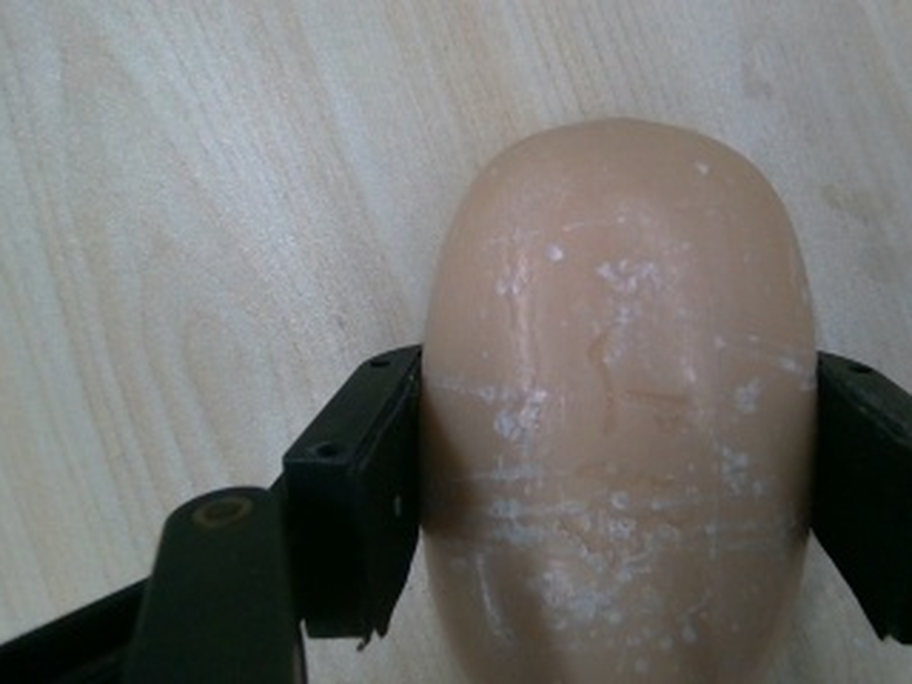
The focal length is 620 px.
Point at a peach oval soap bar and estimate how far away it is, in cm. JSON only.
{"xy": [619, 400], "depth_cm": 7.2}
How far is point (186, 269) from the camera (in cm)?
10.7
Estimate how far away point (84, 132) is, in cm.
10.7
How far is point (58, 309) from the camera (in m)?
0.107
